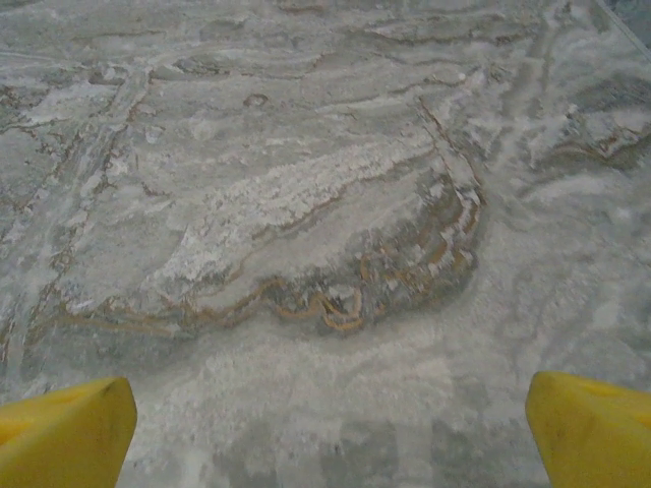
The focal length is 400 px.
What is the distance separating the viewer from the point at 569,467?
80mm

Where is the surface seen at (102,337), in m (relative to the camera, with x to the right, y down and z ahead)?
(-0.100, 0.041, 0.175)

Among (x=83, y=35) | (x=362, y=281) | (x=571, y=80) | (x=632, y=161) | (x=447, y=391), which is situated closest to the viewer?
(x=447, y=391)

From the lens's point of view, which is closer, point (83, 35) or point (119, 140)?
point (119, 140)

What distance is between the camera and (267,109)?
234 millimetres

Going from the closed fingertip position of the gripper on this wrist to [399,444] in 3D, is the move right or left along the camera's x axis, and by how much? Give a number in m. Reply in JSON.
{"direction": "right", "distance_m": 0.026}

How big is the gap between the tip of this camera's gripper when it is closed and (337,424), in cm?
6.9

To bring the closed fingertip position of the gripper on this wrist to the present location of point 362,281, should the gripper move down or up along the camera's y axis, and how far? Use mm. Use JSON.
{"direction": "up", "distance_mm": 19}

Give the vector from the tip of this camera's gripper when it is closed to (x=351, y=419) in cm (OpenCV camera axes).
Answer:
(0.8, 3.2, 6.0)

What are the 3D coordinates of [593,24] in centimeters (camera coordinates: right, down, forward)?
(17.0, -14.0, 25.1)

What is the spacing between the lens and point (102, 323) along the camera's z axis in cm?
17.8

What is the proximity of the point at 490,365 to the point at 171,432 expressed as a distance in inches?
5.11

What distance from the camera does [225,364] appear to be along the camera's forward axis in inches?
6.54

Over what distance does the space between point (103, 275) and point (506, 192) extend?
7.90 inches

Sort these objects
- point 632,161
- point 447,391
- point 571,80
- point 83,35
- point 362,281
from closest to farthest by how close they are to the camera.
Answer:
point 447,391
point 362,281
point 632,161
point 571,80
point 83,35

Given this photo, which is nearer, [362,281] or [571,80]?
[362,281]

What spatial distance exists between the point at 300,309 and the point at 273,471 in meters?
0.06

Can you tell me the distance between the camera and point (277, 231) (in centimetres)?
19.5

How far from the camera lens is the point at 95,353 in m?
0.17

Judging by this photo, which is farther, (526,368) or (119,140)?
(119,140)

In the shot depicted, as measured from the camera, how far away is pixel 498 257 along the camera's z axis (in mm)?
181

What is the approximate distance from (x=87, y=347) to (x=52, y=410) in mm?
113

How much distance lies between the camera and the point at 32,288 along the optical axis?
18.8 centimetres

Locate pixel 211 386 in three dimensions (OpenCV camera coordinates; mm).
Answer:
(-48, 58, 162)

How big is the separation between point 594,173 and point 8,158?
322 millimetres

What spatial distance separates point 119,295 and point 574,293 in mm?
204

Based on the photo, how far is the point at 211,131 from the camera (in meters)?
0.23
